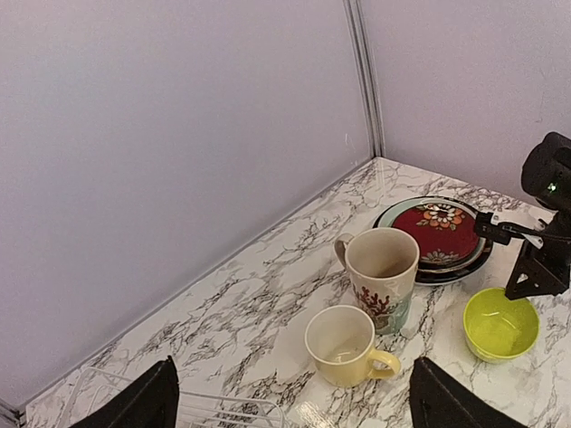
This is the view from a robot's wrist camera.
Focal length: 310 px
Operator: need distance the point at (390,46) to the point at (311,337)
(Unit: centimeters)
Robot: 68 centimeters
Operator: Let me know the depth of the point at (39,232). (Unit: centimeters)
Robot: 40 centimeters
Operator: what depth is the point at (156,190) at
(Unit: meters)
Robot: 0.52 meters
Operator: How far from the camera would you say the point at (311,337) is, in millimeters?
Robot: 340 millimeters
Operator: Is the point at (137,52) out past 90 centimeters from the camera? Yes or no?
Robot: No
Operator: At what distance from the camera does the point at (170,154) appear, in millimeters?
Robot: 519 millimeters
